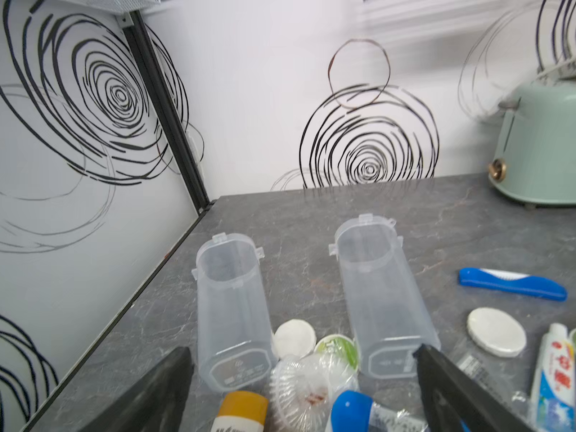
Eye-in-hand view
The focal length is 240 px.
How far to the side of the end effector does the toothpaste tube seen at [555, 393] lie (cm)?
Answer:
19.5 centimeters to the right
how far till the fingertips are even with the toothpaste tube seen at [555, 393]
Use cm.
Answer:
4.6 centimeters
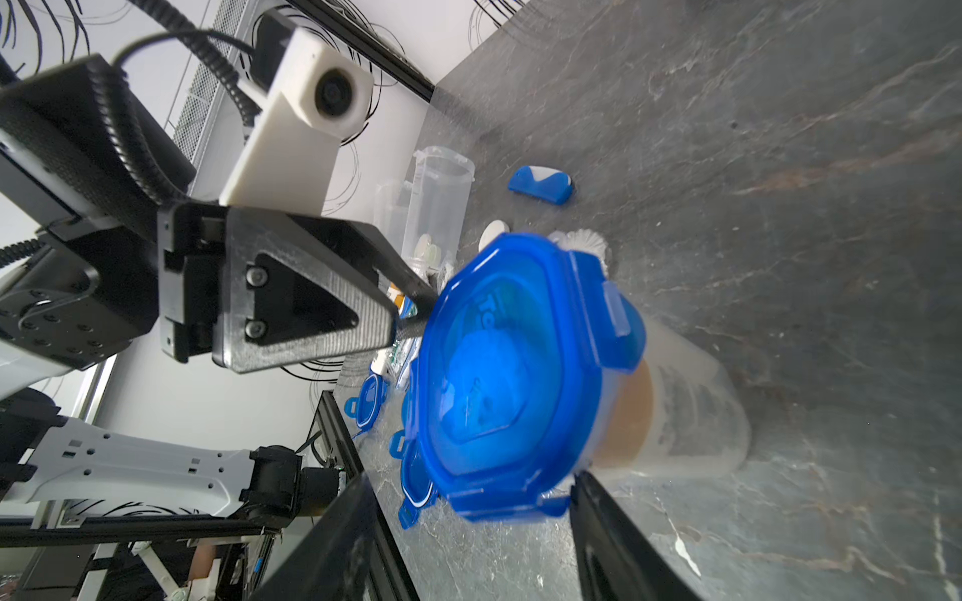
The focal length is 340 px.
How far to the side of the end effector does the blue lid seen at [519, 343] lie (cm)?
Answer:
1.4 centimeters to the right
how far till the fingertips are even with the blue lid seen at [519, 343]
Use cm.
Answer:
2.4 centimeters
